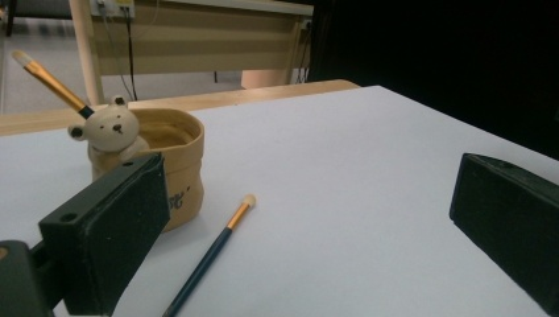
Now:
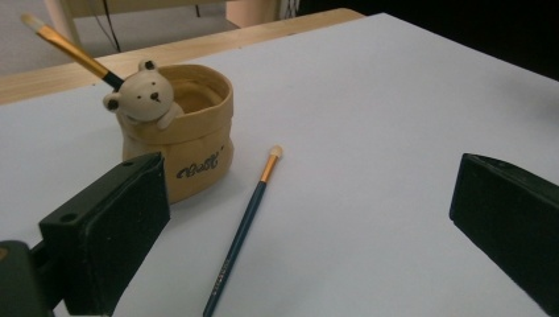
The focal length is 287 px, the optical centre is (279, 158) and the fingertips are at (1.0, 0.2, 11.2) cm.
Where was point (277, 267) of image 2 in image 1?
out of view
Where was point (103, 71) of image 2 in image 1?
[80, 106]
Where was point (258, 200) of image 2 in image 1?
[220, 246]
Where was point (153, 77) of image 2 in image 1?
[121, 111]
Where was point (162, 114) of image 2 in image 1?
[125, 146]
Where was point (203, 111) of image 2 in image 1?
[169, 148]
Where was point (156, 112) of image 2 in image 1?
[118, 144]
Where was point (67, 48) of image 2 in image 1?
[50, 82]
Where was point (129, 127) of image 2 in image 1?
[94, 158]
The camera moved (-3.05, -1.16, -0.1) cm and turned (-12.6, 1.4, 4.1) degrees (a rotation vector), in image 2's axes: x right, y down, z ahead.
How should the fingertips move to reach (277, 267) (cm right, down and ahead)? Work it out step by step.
Same point in image 1: out of view, so can't triangulate
Depth ≈ 19.4 cm
Right of the camera = (x − centre x) × depth ÷ focal length = (277 − 279) × 19.4 ÷ 287 = -0.1 cm
Down from the camera = (y − centre y) × depth ÷ focal length = (267 − 158) × 19.4 ÷ 287 = 7.4 cm
From the fingertips = (right, down, depth) − fingertips = (-0.1, 7.4, 19.4) − (1.0, 0.2, 11.2) = (-1.1, 7.2, 8.2) cm
Would closing now pinch that exact spot? no
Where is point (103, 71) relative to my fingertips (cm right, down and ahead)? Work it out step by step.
Same point in image 1: (80, 106)
Lens distortion: small
Without the rotation = (80, 106) rotated by (12.6, -1.4, -4.1) degrees = (51, 52)
Disparity in x = 51 − 103 = -52 px
Pixels from centre = 51 − 279 = -228 px
Depth = (focal length × move right − pixels from centre × move ahead) ÷ disparity = (287 × (-3.05) − (-228) × (-0.1)) ÷ (-52) = (-875.35 − 22.8) ÷ (-52) = -898.15 ÷ (-52) = 17.3 cm
Right of the camera = (x − centre x) × depth ÷ focal length = (103 − 279) × 17.3 ÷ 287 = -10.6 cm
Down from the camera = (y − centre y) × depth ÷ focal length = (71 − 158) × 17.3 ÷ 287 = -5.2 cm
From the fingertips = (right, down, depth) − fingertips = (-10.6, -5.2, 17.3) − (1.0, 0.2, 11.2) = (-11.6, -5.4, 6.1) cm
Would closing now pinch that exact spot? no
